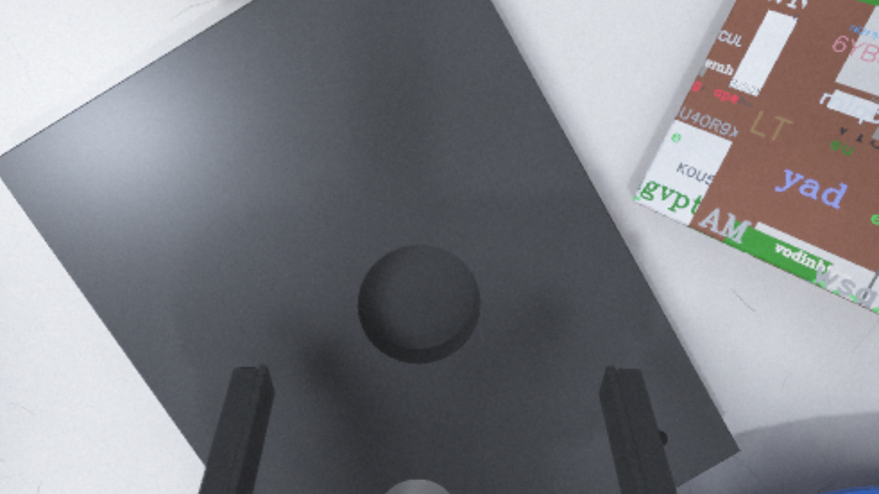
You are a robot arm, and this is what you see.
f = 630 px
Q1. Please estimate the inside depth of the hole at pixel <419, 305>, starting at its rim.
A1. 1.0 cm

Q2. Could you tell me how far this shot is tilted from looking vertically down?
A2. 12°

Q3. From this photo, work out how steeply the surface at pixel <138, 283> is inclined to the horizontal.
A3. 0°

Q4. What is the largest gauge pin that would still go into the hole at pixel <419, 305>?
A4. 2.9 cm

